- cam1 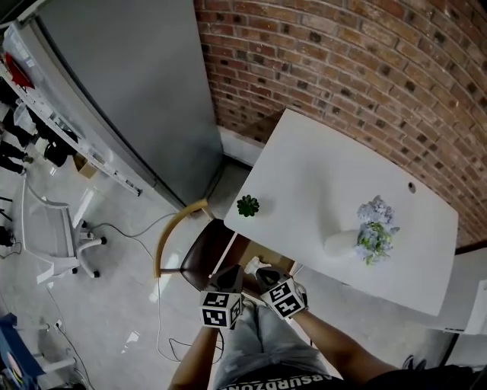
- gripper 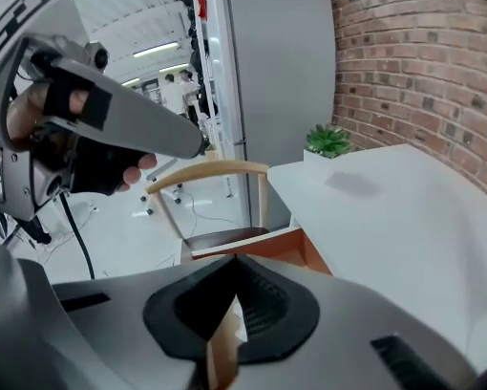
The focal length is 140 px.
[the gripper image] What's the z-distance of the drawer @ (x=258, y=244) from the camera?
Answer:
0.334 meters
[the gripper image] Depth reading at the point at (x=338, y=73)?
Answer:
0.535 meters
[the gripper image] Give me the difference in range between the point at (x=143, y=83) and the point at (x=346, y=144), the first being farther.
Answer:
3.291 meters
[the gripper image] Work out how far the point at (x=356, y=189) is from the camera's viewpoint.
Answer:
0.201 meters
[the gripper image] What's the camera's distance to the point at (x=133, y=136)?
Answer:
0.062 meters
